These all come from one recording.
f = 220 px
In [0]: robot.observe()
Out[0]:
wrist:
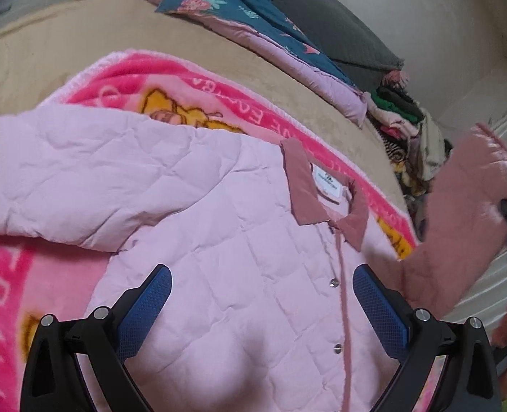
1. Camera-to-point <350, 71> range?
The camera sees point <350, 71> at a depth of 146.7 centimetres.
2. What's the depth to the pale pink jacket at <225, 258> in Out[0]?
The pale pink jacket at <225, 258> in Out[0] sits 23.0 centimetres from the camera.
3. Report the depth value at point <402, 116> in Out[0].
Point <402, 116> in Out[0] has a depth from the camera of 130.4 centimetres.
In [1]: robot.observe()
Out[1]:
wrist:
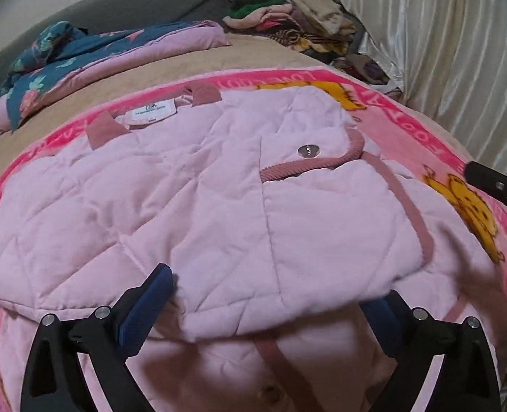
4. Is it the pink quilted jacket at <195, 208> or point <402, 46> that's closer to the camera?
In this photo, of the pink quilted jacket at <195, 208> and point <402, 46>, the one closer to the camera is the pink quilted jacket at <195, 208>.
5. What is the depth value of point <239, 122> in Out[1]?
The distance from the camera to point <239, 122> in Out[1] is 24.4 centimetres.
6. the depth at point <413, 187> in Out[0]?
The distance between the lens and point <413, 187> in Out[0] is 152.7 centimetres.
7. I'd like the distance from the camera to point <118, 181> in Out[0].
Relative to the camera, point <118, 181> in Out[0] sits at a depth of 18.4 centimetres.
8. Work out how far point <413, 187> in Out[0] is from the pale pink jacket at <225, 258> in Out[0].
The direct distance between point <413, 187> in Out[0] and the pale pink jacket at <225, 258> in Out[0] works out to 191.7 centimetres.
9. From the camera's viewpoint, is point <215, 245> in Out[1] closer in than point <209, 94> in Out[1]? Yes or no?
yes
